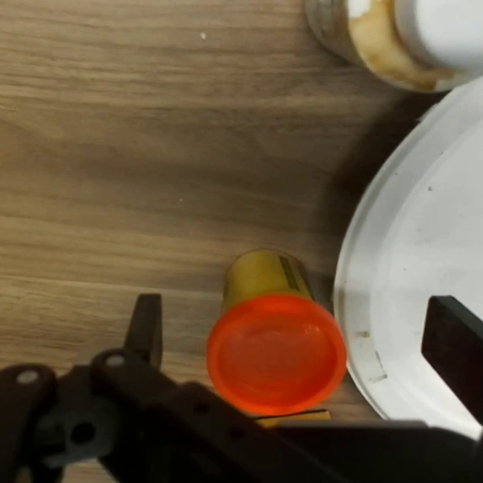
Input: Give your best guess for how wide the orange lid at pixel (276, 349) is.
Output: about 4.9 cm
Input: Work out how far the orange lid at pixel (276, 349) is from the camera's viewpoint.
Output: about 17.3 cm
